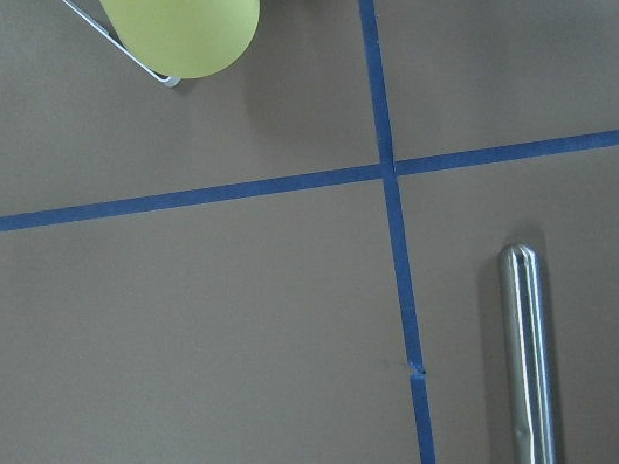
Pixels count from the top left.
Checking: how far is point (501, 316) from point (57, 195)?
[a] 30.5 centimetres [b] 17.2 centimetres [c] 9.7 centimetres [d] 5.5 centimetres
[a]
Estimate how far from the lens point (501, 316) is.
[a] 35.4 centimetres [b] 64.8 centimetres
[a]
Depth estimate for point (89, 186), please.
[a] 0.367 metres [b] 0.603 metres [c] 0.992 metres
[a]
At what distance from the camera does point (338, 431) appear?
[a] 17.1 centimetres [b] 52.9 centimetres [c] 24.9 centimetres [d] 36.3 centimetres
[d]
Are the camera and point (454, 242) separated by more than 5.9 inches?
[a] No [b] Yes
[b]
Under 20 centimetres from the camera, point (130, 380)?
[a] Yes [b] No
[b]
